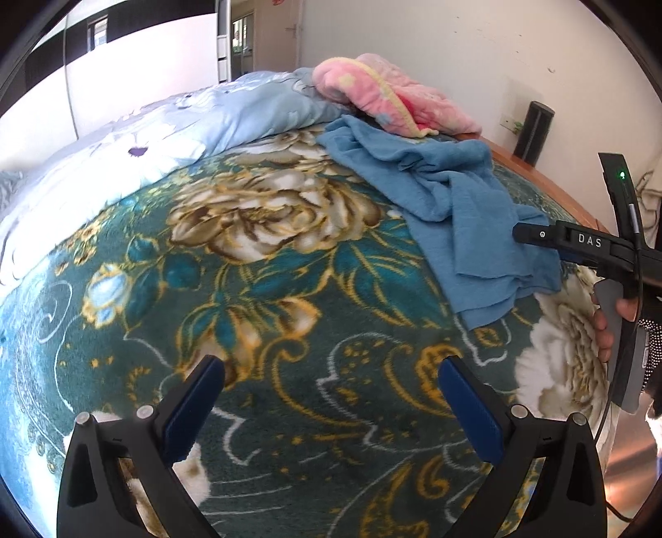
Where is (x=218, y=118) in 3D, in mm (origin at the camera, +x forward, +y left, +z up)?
(309, 175, 261)

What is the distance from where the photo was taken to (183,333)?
0.16 meters

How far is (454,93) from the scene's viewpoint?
117.2 centimetres

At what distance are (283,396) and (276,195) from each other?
0.21 metres

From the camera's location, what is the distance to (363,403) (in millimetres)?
138

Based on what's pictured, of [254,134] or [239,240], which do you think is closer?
[239,240]

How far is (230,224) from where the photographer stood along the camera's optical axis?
234 mm

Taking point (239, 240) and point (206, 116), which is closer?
point (239, 240)

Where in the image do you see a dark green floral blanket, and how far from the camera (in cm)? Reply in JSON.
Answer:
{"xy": [290, 290], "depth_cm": 18.8}

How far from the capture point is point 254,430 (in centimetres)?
12.4

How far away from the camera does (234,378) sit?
143 millimetres

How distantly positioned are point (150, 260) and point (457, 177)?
0.999 ft

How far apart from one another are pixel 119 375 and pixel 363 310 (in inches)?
7.57

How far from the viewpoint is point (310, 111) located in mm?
400

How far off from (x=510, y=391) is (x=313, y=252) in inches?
7.67

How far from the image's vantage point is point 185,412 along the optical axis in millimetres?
68

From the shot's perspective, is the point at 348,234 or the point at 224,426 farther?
the point at 348,234

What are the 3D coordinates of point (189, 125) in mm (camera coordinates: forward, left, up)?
(305, 227, 259)
